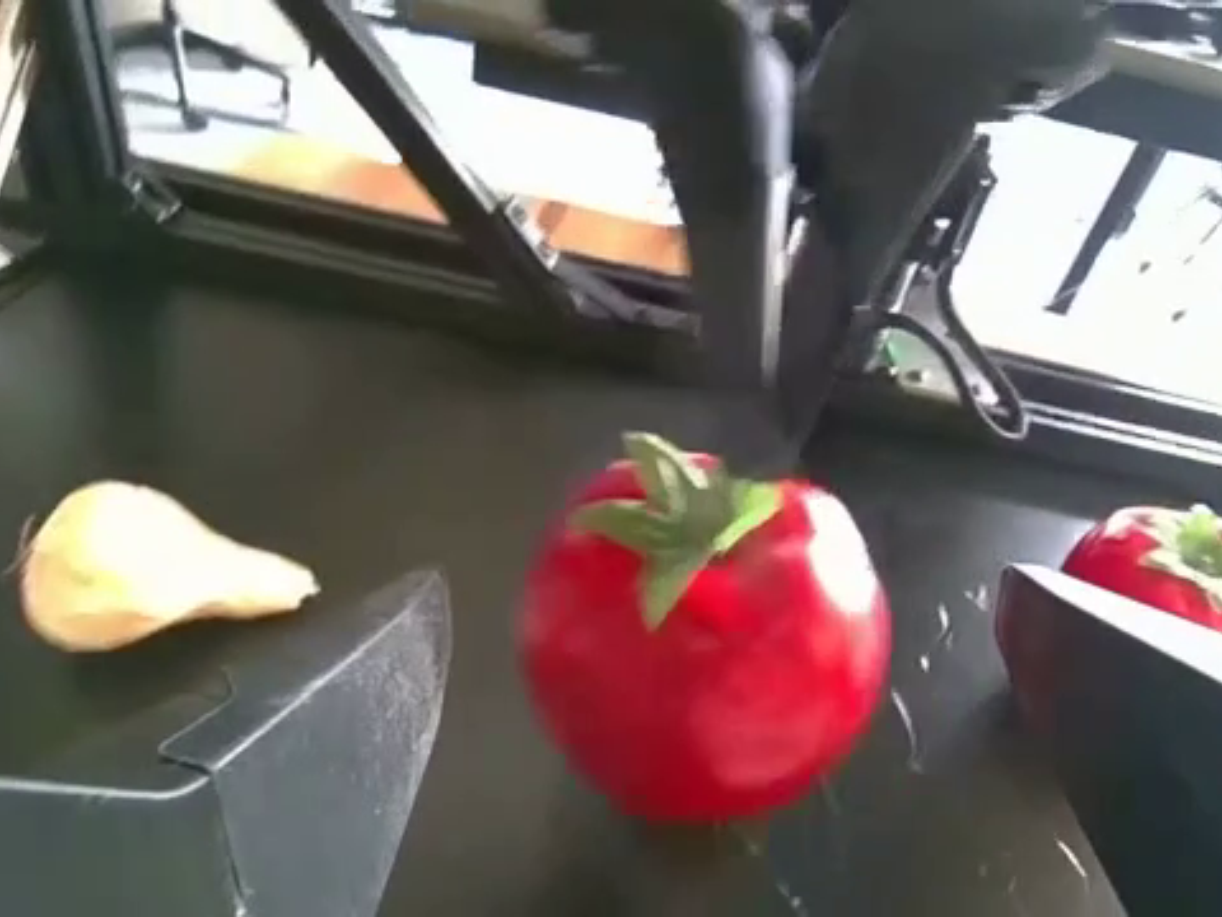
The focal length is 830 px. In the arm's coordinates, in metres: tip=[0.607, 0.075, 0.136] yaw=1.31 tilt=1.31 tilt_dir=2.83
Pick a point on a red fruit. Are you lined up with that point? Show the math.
Red fruit: at (706, 612)
Going straight down, the gripper lands at: (669, 798)
Error right in the image ~ 0.000 m
Error up in the image ~ 0.018 m
Image right, in the arm's axes = (cos(yaw), sin(yaw)) = (cos(1.31), sin(1.31)) = (0.258, 0.966)
Image up, in the arm's axes = (-sin(yaw), cos(yaw)) = (-0.966, 0.258)
Move = error right * image right + error up * image up = 0.000 * (0.258, 0.966) + 0.018 * (-0.966, 0.258) = (-0.017, 0.005) m
New position = tip + move = (0.607, 0.075) + (-0.017, 0.005) = (0.590, 0.080) m
Distance to move = sqrt((-0.017)**2 + 0.005**2) = 0.018 m
Lined up (within 0.02 m)? 0.018 < 0.02, so yes
